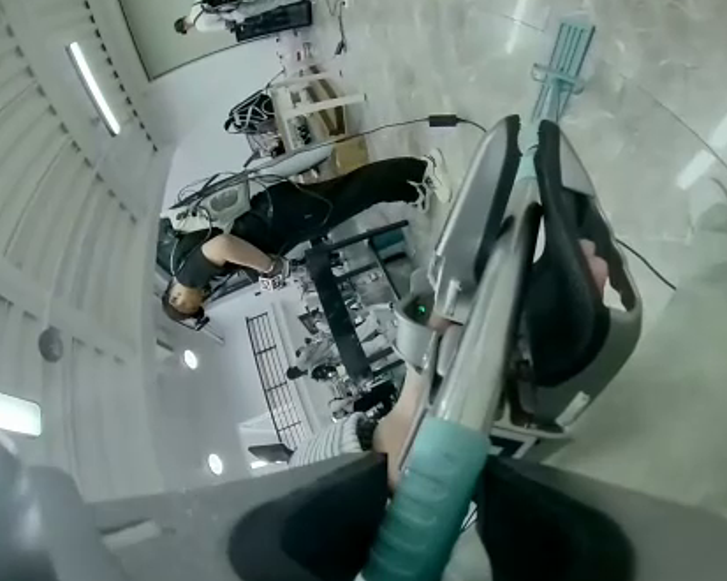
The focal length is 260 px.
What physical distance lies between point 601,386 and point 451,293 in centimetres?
9.3

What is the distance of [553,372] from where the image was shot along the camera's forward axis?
0.088 meters

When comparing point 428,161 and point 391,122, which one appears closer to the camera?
point 428,161

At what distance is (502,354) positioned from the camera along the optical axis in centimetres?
8.3

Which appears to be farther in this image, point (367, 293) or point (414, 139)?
point (367, 293)

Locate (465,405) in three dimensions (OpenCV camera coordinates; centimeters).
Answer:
(3.2, 3.7, 7.6)

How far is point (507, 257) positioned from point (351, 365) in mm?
1683

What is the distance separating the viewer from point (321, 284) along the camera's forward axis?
6.394ft

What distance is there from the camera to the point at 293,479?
0.071 metres

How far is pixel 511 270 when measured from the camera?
0.101 meters

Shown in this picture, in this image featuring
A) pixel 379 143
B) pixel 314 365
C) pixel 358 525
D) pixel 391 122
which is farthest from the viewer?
pixel 314 365

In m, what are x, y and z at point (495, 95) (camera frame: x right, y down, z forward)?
(0.436, -0.736, 0.796)

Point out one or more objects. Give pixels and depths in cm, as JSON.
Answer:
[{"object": "teal grip", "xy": [412, 553], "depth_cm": 7.0}]

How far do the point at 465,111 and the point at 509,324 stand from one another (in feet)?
4.150

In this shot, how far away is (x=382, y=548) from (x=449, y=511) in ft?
0.132

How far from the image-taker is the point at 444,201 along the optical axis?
4.890 ft

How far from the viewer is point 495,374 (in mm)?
79

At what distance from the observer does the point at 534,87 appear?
2.036 ft
